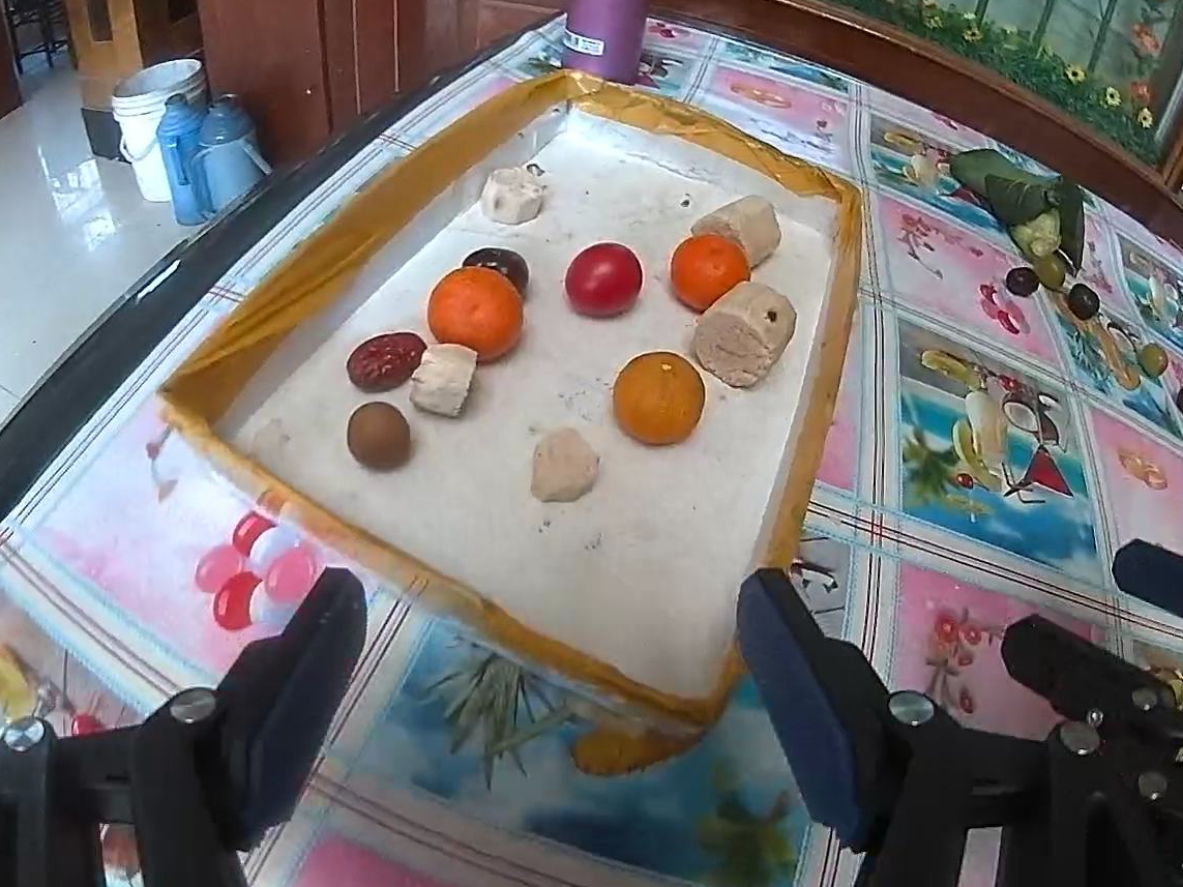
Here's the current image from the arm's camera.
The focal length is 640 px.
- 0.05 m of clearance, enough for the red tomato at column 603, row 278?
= Yep.
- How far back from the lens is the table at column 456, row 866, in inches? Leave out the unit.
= 5.1
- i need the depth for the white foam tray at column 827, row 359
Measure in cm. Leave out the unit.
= 22.6
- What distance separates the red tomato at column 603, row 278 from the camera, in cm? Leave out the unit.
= 25.5
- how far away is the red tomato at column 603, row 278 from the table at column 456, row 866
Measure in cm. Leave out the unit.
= 21.5
